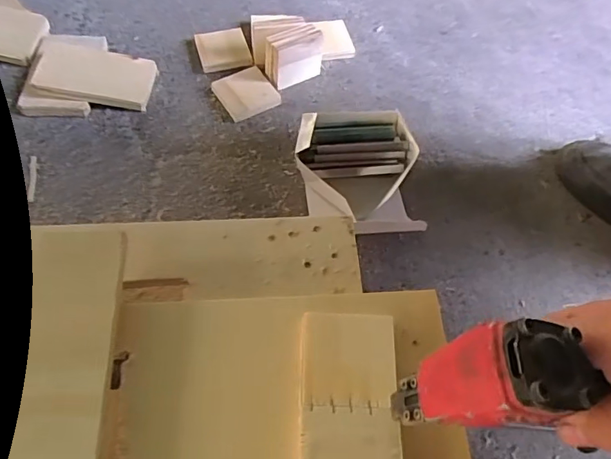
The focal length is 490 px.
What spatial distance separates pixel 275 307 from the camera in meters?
0.413

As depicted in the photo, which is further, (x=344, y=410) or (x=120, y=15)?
(x=120, y=15)

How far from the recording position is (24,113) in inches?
26.18

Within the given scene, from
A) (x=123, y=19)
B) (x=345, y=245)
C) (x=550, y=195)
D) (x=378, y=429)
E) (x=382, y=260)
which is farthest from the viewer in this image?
(x=123, y=19)

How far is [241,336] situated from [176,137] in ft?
1.172

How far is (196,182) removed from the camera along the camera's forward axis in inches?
24.68

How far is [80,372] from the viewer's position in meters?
0.356

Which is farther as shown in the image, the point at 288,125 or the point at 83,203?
the point at 288,125

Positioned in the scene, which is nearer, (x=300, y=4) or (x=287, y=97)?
(x=287, y=97)

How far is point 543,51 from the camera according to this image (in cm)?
79.1

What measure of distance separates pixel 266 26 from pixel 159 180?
25.7 cm

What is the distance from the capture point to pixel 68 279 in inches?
15.30

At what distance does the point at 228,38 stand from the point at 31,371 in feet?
1.816

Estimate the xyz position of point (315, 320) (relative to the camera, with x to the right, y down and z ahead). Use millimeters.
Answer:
(8, 73, 392)

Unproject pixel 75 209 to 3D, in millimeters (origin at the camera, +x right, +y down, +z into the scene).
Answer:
(-283, -24, 603)

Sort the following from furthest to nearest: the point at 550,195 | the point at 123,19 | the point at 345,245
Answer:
the point at 123,19, the point at 550,195, the point at 345,245

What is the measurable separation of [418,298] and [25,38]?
0.668m

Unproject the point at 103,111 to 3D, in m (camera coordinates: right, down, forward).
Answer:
(-0.278, -0.162, 0.674)

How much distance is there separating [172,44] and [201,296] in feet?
1.559

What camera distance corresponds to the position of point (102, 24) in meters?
0.769

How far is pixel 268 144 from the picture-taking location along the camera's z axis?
2.191 ft

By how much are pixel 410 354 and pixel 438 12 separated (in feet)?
2.120

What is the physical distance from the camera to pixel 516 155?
682 mm
